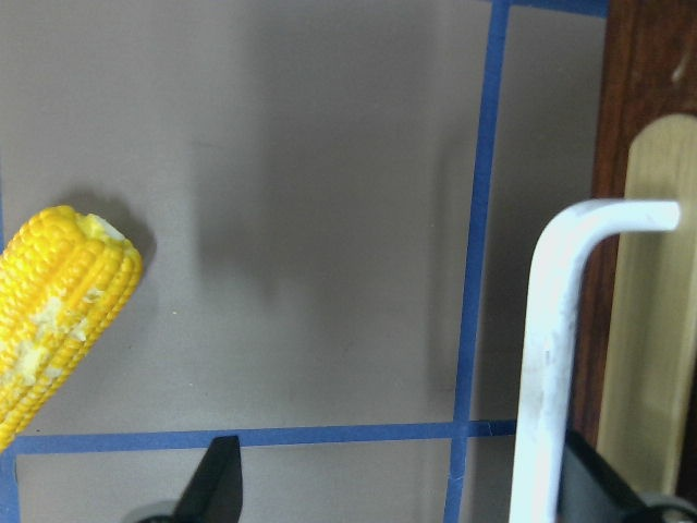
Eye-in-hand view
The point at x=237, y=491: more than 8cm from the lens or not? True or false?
True
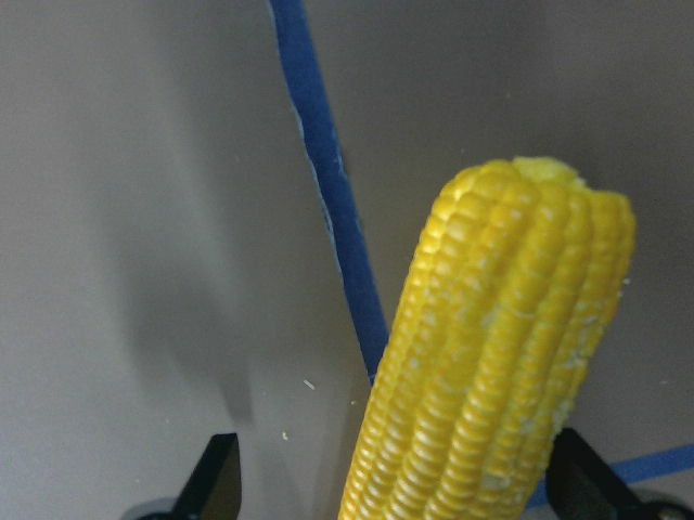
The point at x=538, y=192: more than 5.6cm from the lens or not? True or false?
True
